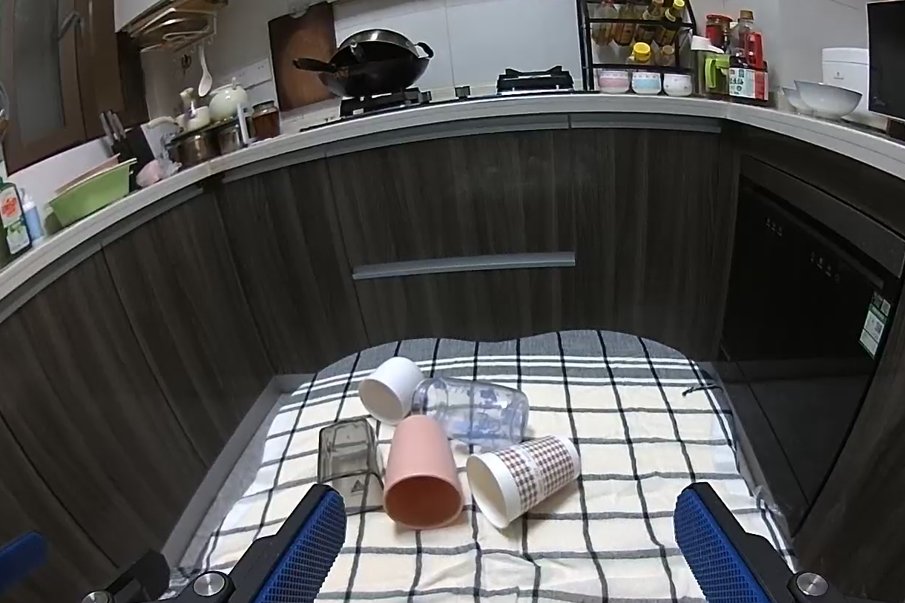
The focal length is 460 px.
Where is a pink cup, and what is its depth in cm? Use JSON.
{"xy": [419, 475], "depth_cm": 38.2}
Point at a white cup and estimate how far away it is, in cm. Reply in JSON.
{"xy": [391, 389], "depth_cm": 51.6}
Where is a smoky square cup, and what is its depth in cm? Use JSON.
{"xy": [349, 456], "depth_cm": 50.2}
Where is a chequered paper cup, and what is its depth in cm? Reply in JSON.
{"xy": [526, 466], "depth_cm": 40.0}
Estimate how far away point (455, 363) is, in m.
0.651
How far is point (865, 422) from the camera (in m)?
0.513
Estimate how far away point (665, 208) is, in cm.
101.0
